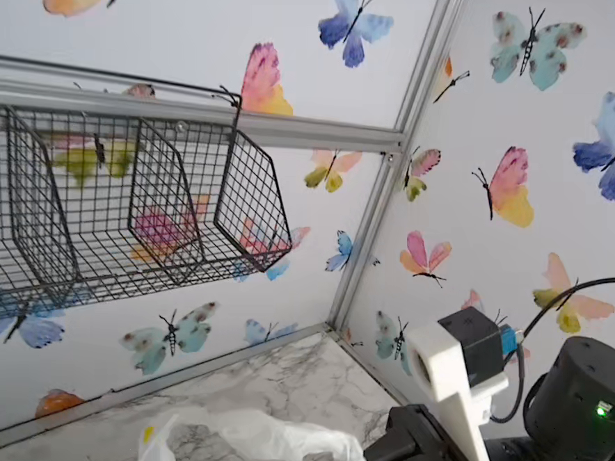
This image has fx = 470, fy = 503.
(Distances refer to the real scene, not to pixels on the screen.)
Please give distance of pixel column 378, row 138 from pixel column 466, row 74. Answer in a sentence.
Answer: The vector from pixel column 378, row 138 to pixel column 466, row 74 has a length of 7.2 inches.
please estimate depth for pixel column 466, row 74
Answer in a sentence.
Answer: The distance from the camera to pixel column 466, row 74 comes out to 30.9 inches.
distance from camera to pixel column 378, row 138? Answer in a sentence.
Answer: Relative to the camera, pixel column 378, row 138 sits at a depth of 31.8 inches.
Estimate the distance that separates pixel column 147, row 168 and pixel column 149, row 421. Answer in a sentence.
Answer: The vector from pixel column 147, row 168 to pixel column 149, row 421 has a length of 13.2 inches.
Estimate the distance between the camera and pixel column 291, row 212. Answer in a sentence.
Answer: The depth of pixel column 291, row 212 is 31.7 inches.
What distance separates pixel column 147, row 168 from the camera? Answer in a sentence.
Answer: The depth of pixel column 147, row 168 is 23.4 inches.
